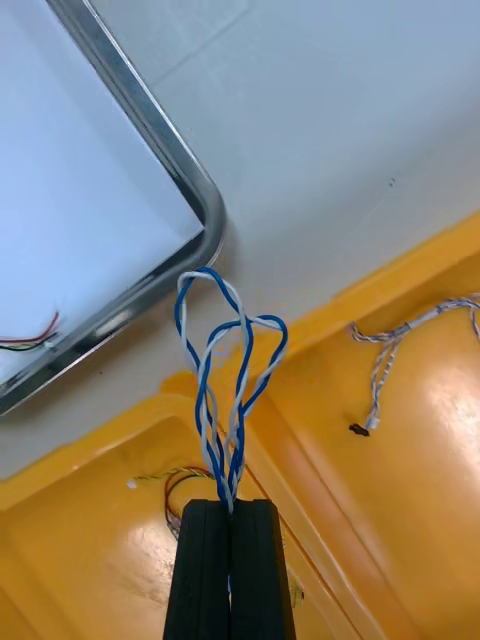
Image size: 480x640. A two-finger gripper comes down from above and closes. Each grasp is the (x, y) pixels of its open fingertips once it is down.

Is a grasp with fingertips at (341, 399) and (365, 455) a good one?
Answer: Yes

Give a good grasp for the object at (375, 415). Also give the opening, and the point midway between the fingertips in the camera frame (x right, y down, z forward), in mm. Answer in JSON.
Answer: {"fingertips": [[339, 426], [389, 416]], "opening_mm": 36, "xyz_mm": [97, 75, 288]}

